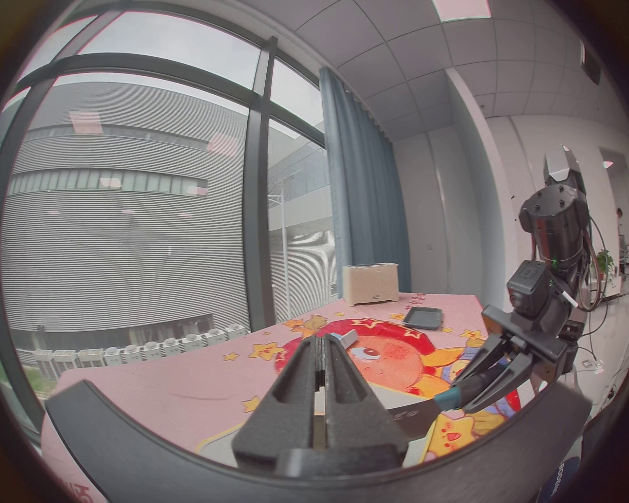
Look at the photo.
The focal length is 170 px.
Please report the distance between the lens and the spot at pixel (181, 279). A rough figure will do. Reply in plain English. I'd say 26 inches.
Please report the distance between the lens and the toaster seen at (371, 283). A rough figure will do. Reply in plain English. I'd say 27 inches.
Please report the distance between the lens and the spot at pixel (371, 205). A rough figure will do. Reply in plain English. I'd say 61 inches.
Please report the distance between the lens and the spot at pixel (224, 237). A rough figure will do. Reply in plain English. I'd say 32 inches.
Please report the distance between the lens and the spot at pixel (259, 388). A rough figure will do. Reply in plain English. I'd say 9 inches.
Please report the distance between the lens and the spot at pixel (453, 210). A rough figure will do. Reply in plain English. I'd say 80 inches.
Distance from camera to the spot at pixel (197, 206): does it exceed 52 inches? No.
